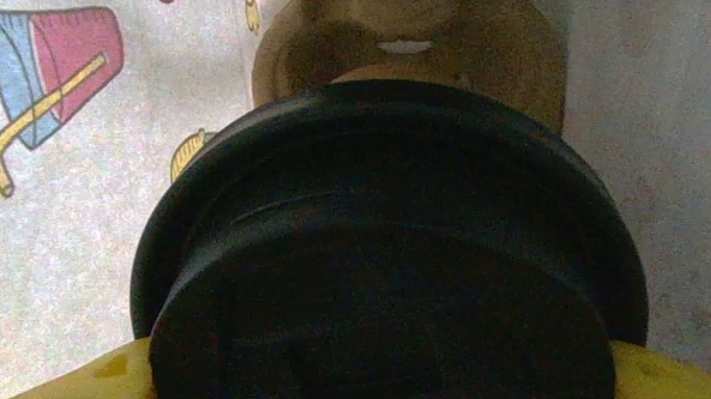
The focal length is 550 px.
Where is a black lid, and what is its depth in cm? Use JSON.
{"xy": [388, 278], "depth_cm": 7.0}
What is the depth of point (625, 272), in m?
0.087
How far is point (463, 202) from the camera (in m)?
0.072
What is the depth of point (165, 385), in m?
0.078
